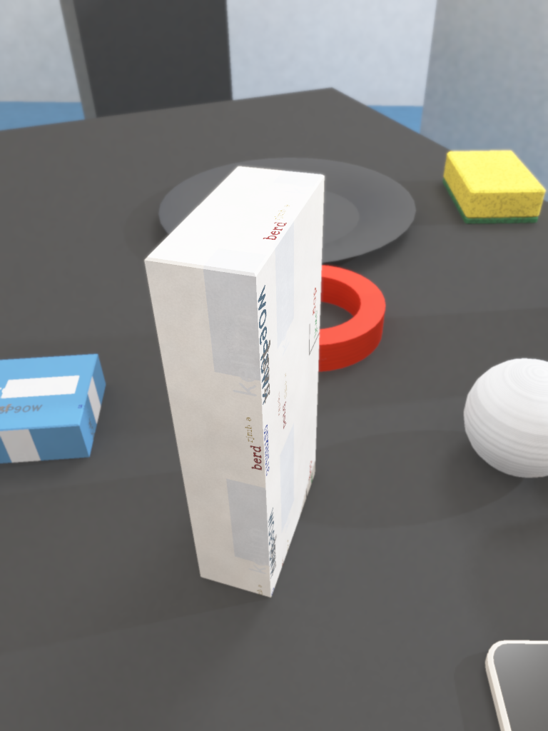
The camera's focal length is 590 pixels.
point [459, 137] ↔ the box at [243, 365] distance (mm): 1741
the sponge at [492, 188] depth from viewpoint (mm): 584
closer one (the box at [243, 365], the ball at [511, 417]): box
